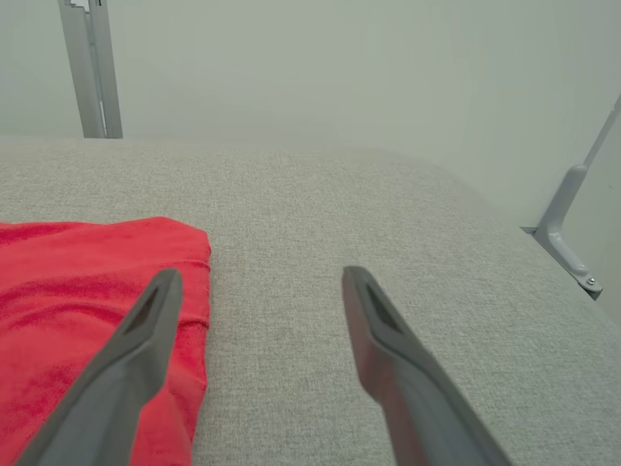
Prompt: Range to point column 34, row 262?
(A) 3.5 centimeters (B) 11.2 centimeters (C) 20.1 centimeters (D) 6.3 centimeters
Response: (C)

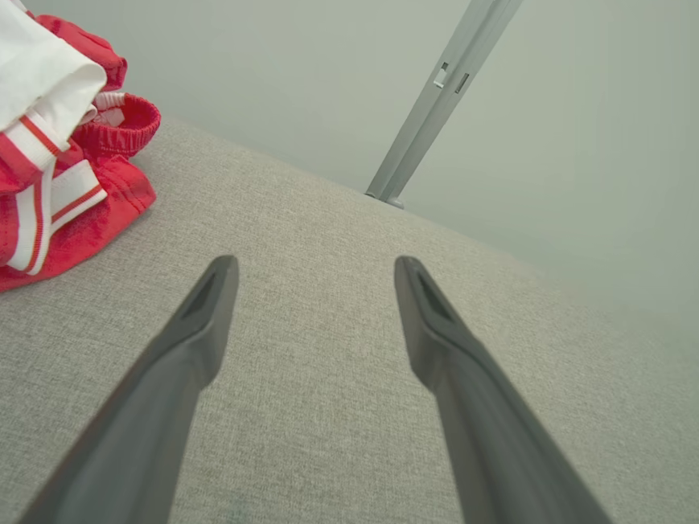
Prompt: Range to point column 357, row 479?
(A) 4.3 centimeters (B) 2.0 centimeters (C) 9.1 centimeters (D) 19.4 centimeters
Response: (D)

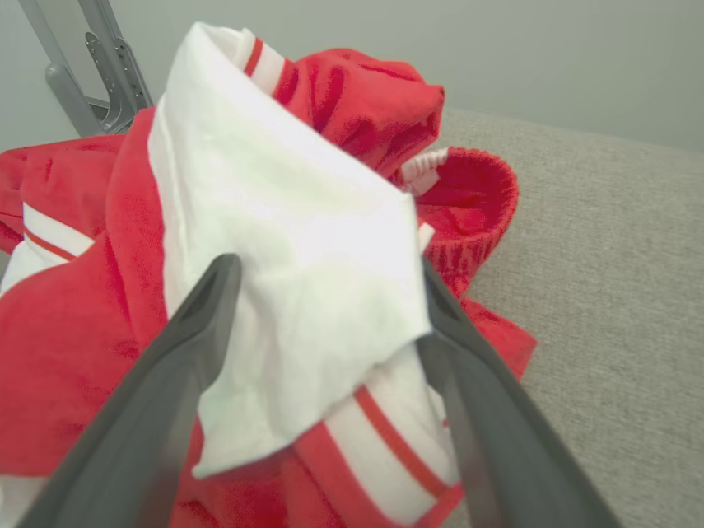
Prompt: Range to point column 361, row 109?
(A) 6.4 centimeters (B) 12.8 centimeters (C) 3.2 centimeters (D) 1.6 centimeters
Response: (B)

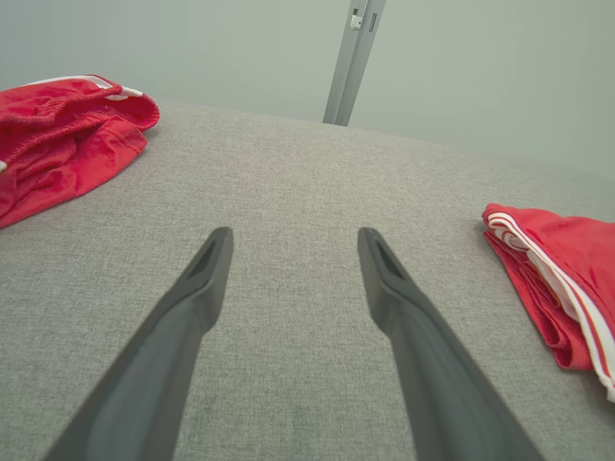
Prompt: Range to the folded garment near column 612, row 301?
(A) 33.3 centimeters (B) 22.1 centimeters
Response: (B)

